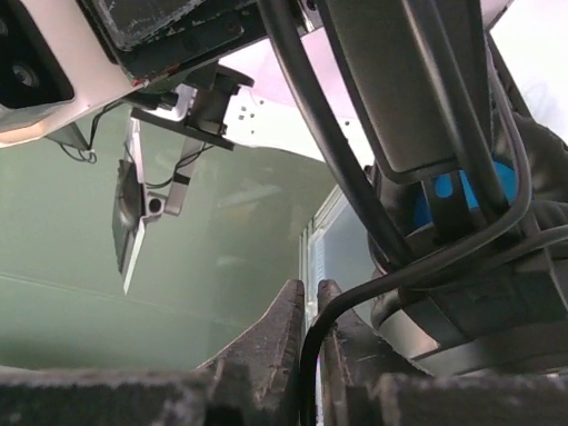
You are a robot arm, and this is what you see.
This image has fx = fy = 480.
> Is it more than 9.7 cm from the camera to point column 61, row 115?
Yes
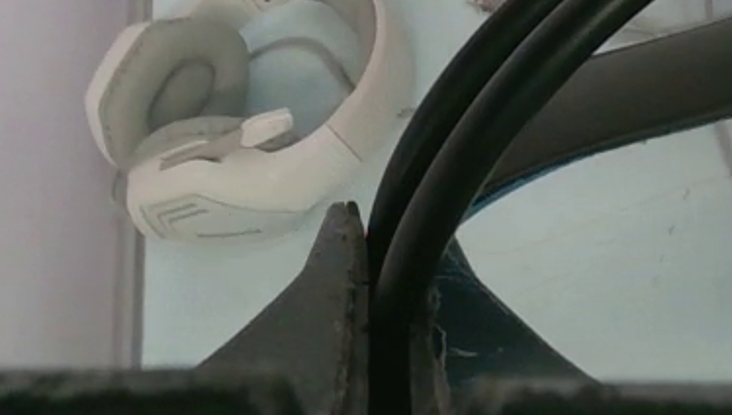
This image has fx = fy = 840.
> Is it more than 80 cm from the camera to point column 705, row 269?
No
